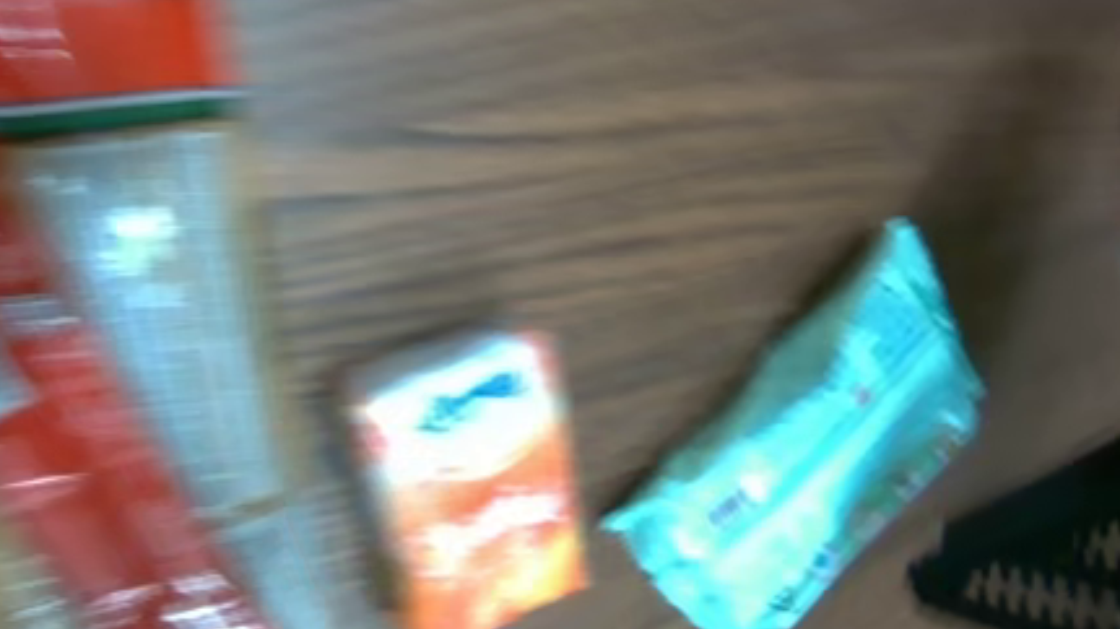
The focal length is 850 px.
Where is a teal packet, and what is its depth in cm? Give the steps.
Location: (765, 505)
Edges: (671, 602), (949, 311)
Size in pixels = sqrt((949 - 671)**2 + (602 - 311)**2) = 402 px
True size ~ 12.6 cm
Depth = focal length * true size / size in pixels = 850 * 12.6 / 402 = 26.6 cm
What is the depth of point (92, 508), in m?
0.148
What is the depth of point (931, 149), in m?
0.276
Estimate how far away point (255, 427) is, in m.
0.172
